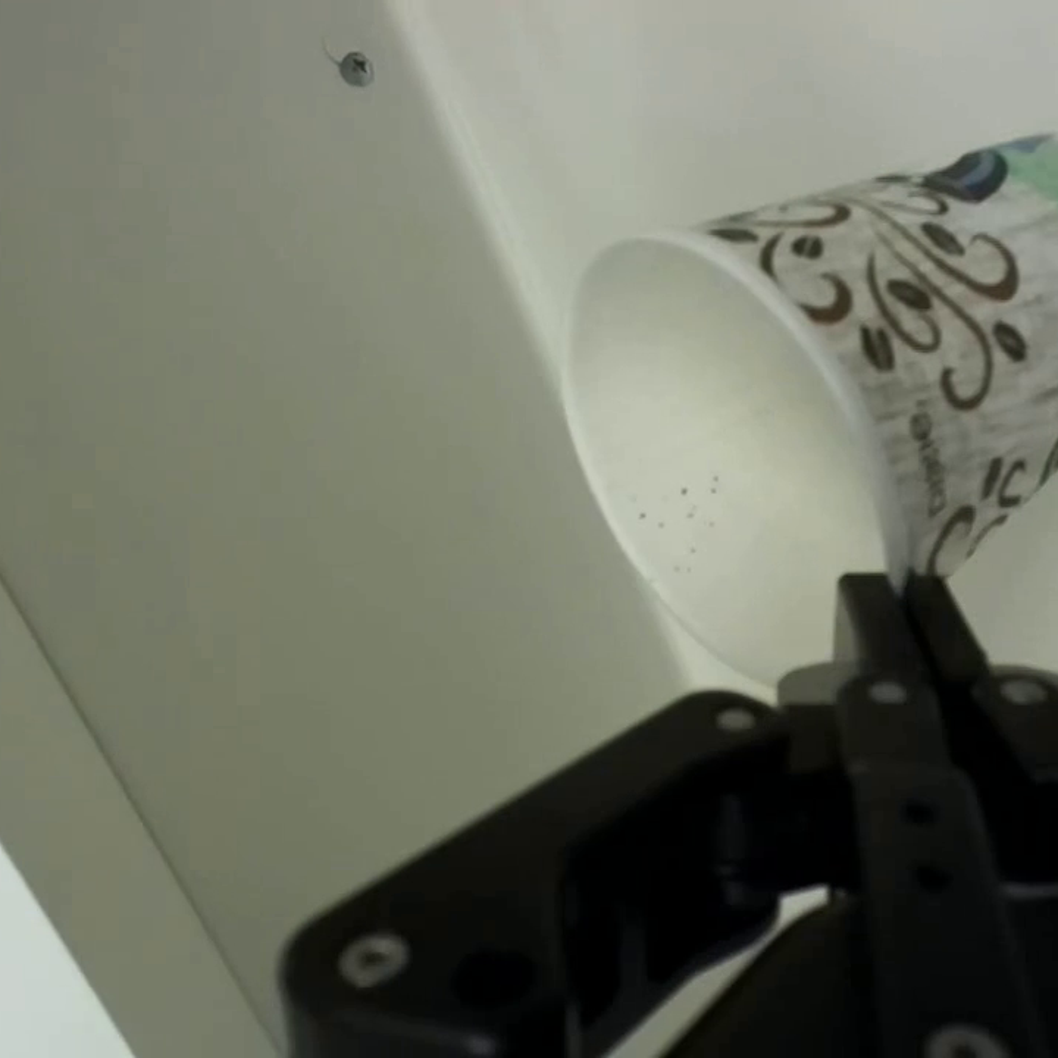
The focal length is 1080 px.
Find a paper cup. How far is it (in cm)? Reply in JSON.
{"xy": [863, 350], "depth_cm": 15.8}
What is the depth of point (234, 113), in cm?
40.8
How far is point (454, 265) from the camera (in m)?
0.455
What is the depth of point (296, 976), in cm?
8.1
